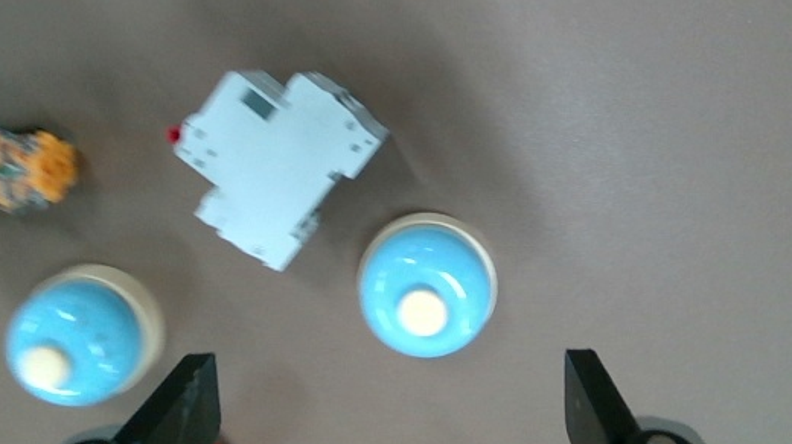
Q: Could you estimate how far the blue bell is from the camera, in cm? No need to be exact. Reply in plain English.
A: Estimated at 25 cm.
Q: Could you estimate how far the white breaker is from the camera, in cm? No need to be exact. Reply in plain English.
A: Estimated at 24 cm.
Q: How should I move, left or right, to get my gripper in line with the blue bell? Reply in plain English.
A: Right, no doubt.
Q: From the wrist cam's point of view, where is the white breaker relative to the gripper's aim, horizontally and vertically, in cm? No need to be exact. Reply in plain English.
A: Go 5 cm to the left and 4 cm up.
